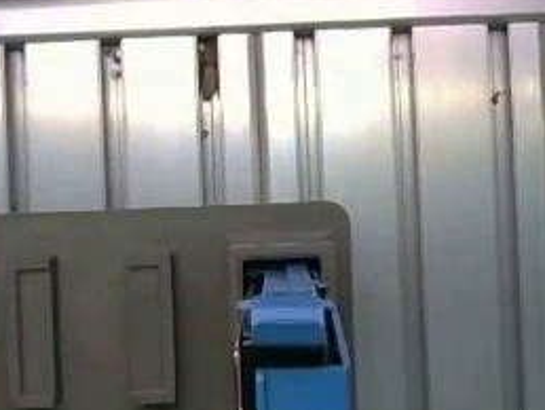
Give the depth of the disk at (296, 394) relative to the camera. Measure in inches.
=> 7.2
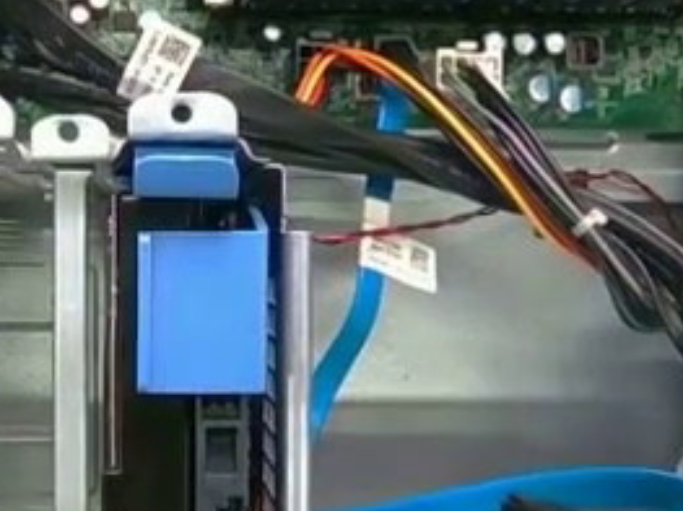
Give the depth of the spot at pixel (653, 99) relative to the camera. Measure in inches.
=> 13.0
